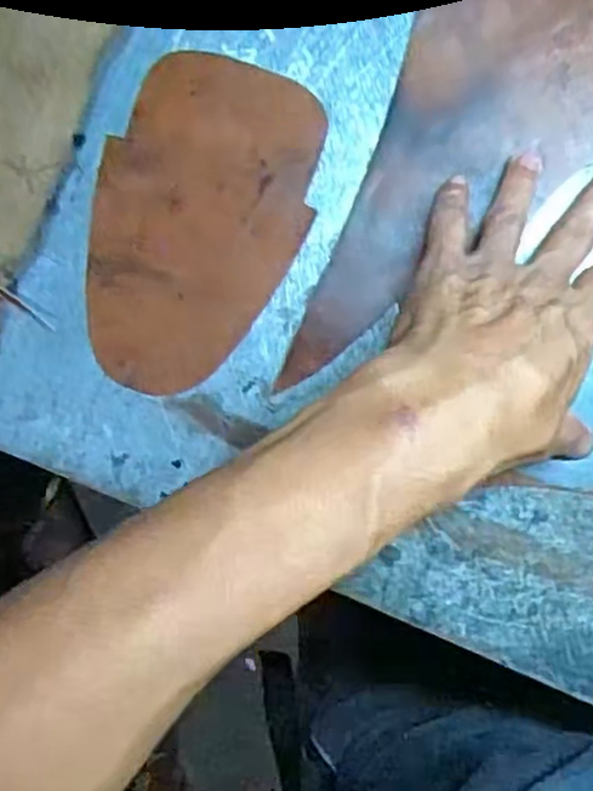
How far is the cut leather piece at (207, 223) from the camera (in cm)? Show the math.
Opposite edges: (228, 57), (166, 396)
Physical span ≈ 17.0 cm
Apparent span = √((228 - 166)² + (396 - 57)²) = 345 px
Focal length ≈ 790 px
Depth = focal length × physical span / apparent span = 790 × 17.0 / 345 = 38.9 cm
